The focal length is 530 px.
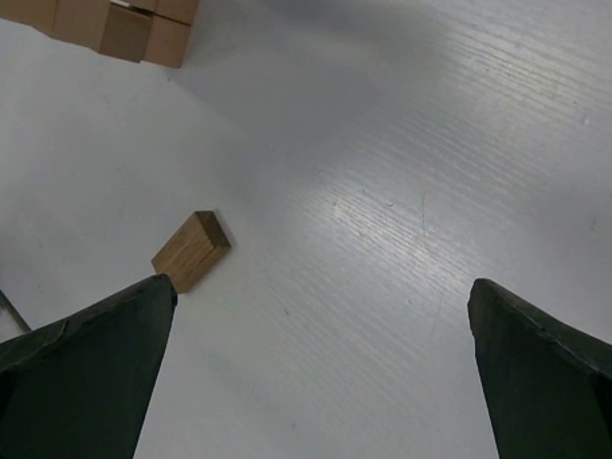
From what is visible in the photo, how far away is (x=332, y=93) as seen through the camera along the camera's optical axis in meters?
0.29

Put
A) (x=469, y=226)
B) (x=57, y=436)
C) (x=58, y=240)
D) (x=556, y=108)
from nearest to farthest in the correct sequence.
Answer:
1. (x=57, y=436)
2. (x=556, y=108)
3. (x=469, y=226)
4. (x=58, y=240)

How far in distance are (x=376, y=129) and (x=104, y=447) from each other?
205 mm

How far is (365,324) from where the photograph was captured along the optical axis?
0.28m

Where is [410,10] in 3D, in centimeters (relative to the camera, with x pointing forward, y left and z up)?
(25.7, -5.2, 10.9)

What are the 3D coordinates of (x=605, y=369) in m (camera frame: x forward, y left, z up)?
(0.080, -0.047, -0.022)

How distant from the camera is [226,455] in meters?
0.35

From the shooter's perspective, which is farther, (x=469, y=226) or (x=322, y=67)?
(x=322, y=67)

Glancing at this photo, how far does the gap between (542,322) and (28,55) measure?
1.714ft

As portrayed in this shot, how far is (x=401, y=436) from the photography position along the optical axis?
27.2cm

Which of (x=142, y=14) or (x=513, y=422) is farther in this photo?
(x=142, y=14)

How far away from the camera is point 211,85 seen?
13.66 inches

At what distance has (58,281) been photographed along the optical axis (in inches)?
18.75

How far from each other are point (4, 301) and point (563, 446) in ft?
1.89

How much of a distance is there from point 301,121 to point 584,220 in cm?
16.0

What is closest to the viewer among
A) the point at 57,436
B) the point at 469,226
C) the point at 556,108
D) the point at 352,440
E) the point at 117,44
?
the point at 57,436

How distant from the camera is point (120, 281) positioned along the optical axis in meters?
0.42

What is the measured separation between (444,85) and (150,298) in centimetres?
17.7

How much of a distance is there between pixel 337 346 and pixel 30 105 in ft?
1.25

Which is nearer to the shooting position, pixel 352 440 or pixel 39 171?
pixel 352 440

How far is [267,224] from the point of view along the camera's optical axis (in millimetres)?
322

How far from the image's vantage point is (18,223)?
1.698 feet

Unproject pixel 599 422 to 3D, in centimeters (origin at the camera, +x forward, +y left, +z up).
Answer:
(7.2, -4.1, -2.7)
